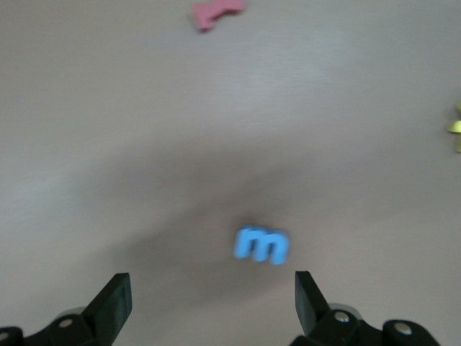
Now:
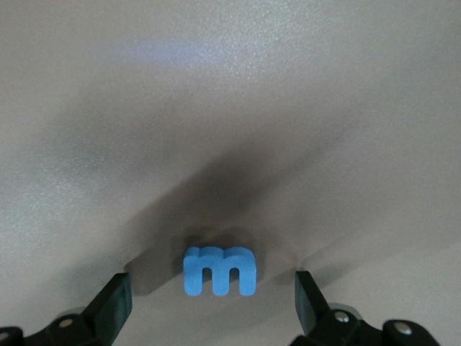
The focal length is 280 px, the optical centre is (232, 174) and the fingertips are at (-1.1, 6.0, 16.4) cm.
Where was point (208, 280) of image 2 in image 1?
[251, 249]
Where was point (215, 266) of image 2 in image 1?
[259, 239]
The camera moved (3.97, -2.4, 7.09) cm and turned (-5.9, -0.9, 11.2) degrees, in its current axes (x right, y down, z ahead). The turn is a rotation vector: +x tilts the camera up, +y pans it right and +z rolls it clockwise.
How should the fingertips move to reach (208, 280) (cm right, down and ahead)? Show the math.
In image 1: (251, 249)
Lens distortion: small
With the camera's turn undone = (251, 249) rotated by (5.9, 0.9, -11.2) degrees = (266, 214)
Shift in y = 214 - 280 = -66 px
Pixels from centre = 214 - 174 = 40 px
Depth = (focal length * move down - pixels from centre * move ahead) / shift = (280 * (-2.4) - 40 * 7.09) / (-66) = (-672 - 283.6) / (-66) = -955.6 / (-66) = 14.5 cm
Right of the camera = (x - centre x) * depth / focal length = (208 - 232) * 14.5 / 280 = -1.2 cm
Down from the camera = (y - centre y) * depth / focal length = (280 - 174) * 14.5 / 280 = 5.5 cm
Offset = (right, down, depth) - fingertips = (-1.2, 5.5, 14.5) - (-1.1, 6.0, 16.4) = (-0.1, -0.5, -1.9) cm
Between the fingers? yes
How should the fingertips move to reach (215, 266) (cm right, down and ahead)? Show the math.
In image 1: (259, 239)
Lens distortion: small
With the camera's turn undone = (259, 239) rotated by (5.9, 0.9, -11.2) degrees = (272, 203)
Shift in y = 203 - 266 = -63 px
Pixels from centre = 203 - 174 = 29 px
Depth = (focal length * move down - pixels from centre * move ahead) / shift = (280 * (-2.4) - 29 * 7.09) / (-63) = (-672 - 205.61) / (-63) = -877.61 / (-63) = 13.9 cm
Right of the camera = (x - centre x) * depth / focal length = (215 - 232) * 13.9 / 280 = -0.8 cm
Down from the camera = (y - centre y) * depth / focal length = (266 - 174) * 13.9 / 280 = 4.6 cm
Offset = (right, down, depth) - fingertips = (-0.8, 4.6, 13.9) - (-1.1, 6.0, 16.4) = (0.3, -1.4, -2.5) cm
Between the fingers? maybe
